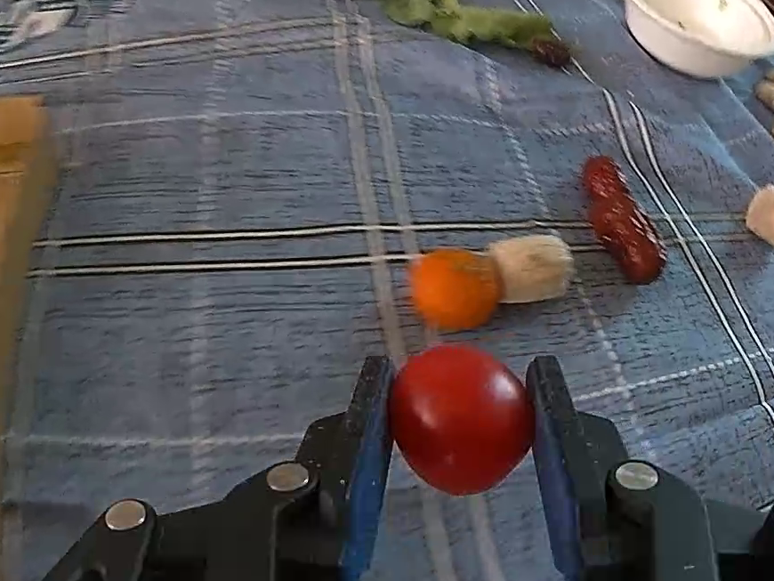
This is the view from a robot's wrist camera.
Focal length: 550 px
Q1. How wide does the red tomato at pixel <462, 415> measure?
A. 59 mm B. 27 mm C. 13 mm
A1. B

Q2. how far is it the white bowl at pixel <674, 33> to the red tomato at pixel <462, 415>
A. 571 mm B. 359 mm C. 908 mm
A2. B

